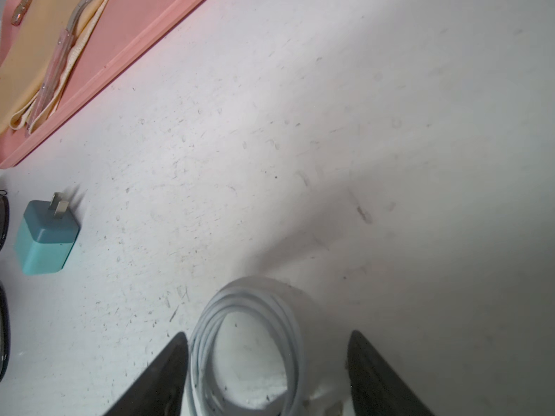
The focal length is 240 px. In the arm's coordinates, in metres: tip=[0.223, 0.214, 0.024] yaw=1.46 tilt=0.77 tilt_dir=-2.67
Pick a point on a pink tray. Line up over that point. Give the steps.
Pink tray: at (130, 27)
Going straight down, the gripper lands at: (287, 331)
Gap right in the image ≈ -0.141 m
Gap up in the image ≈ 0.210 m
Image right, in the arm's axes = (cos(yaw), sin(yaw)) = (cos(1.46), sin(1.46)) = (0.111, 0.994)
Image up, in the arm's axes = (-sin(yaw), cos(yaw)) = (-0.994, 0.111)
Move = gap right * image right + gap up * image up = -0.141 * (0.111, 0.994) + 0.210 * (-0.994, 0.111) = (-0.224, -0.117) m
Goal = tip + move = (0.223, 0.214) + (-0.224, -0.117) = (-0.001, 0.097) m
Length of the move = sqrt((-0.224)^2 + (-0.117)^2) = 0.253 m
Lined up already (within 0.02 m)? 0.253 >= 0.02, so no
